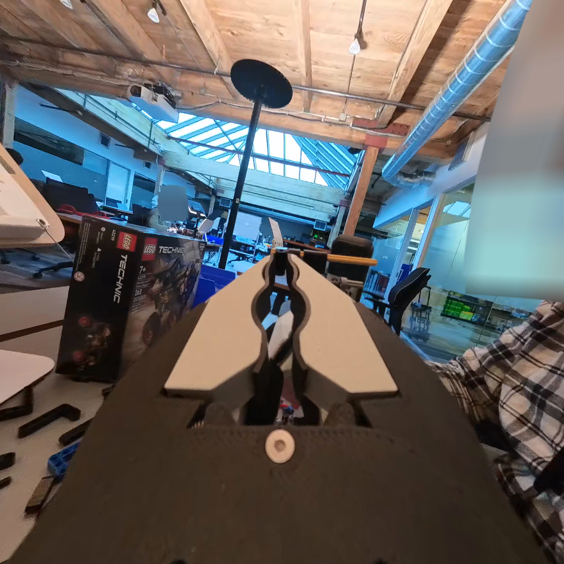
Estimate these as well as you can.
Which is at less depth: the spot at (223, 252) or the bench at pixel (27, 311)? the bench at pixel (27, 311)
Does the dark box at pixel (128, 293) or the smooth yellow axle at pixel (351, 259) sit farther from the camera? the dark box
How far does the dark box at pixel (128, 293) sit from the bench at pixel (27, 311) in meters? approximately 0.30 meters
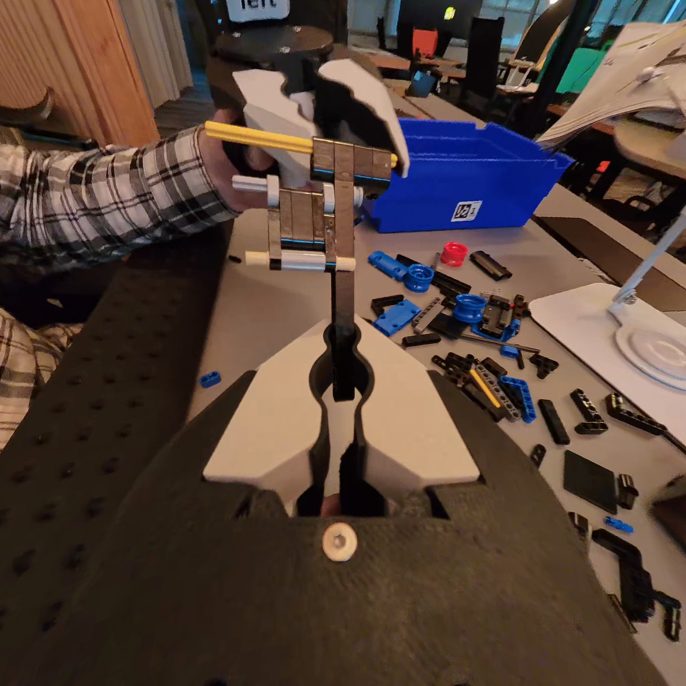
Which is at less depth: the sub-assembly at pixel (315, 208) or the spot at (210, 667)? the spot at (210, 667)
Does the table at pixel (282, 297) or the yellow axle at pixel (259, 139) sit farther from the camera? the table
How far does the spot at (20, 581) sit from the sub-assembly at pixel (315, 208) in meters? approximately 0.22 meters
